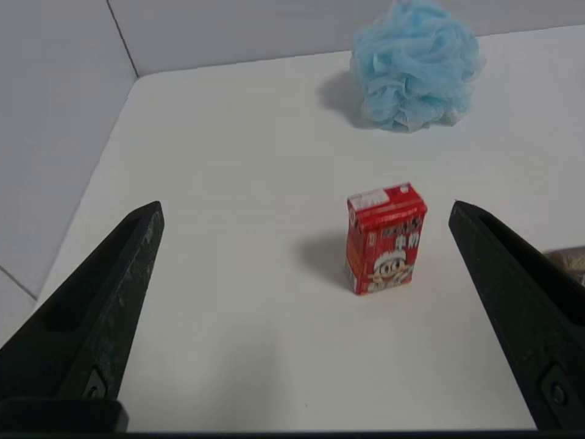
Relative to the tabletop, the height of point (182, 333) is 0 cm.
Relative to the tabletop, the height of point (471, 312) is 0 cm.
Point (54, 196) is 3 cm above the tabletop.
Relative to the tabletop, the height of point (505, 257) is 21 cm.
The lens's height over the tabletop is 29 cm.
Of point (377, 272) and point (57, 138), point (57, 138) is higher.
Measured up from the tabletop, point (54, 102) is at 9 cm.
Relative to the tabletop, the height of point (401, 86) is 5 cm.
